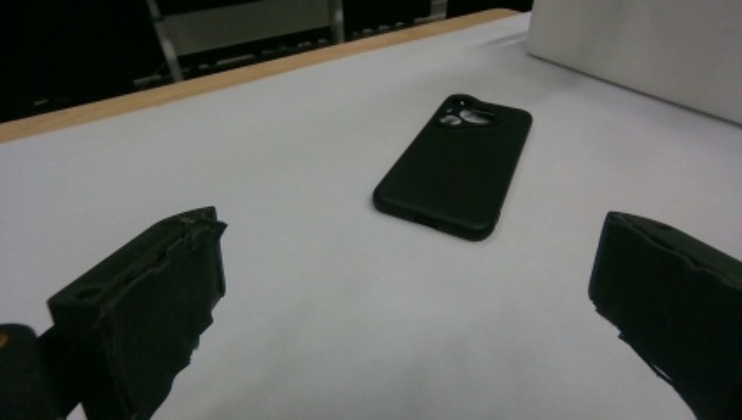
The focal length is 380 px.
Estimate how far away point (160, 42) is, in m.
1.457
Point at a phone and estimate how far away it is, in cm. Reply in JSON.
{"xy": [441, 188], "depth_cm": 24.3}
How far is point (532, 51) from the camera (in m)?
0.433
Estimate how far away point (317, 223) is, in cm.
23.4
